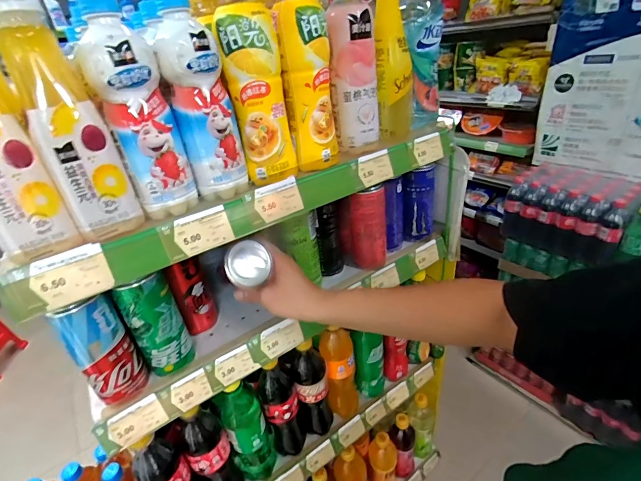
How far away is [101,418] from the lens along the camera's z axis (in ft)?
1.329

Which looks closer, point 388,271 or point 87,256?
point 87,256

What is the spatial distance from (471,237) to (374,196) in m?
1.673

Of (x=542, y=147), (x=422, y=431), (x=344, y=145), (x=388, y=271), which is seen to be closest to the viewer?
(x=344, y=145)

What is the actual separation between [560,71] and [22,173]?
1.567 m

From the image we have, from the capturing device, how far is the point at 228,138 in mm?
375

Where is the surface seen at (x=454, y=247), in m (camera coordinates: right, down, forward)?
(0.262, 0.013, 0.688)

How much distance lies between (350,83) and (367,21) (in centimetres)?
7.0

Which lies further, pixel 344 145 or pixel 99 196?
pixel 344 145

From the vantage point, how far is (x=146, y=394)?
1.393 ft

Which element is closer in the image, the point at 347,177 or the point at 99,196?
the point at 99,196

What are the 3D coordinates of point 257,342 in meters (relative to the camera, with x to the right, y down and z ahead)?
(-0.087, 0.140, 0.485)

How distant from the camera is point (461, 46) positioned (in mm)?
1725

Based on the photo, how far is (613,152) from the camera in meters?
1.219

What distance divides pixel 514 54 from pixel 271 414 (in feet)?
6.029

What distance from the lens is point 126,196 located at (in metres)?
0.336

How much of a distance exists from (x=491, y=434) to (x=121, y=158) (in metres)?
1.674

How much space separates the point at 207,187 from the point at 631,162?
1.431m

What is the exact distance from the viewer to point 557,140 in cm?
136.7

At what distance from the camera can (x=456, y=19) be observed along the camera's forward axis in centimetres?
166.7

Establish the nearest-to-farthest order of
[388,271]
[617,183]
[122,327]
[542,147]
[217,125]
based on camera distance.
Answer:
1. [217,125]
2. [122,327]
3. [388,271]
4. [617,183]
5. [542,147]

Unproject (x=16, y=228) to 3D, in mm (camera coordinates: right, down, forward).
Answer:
(-257, -10, 297)

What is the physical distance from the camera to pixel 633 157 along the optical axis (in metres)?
1.176
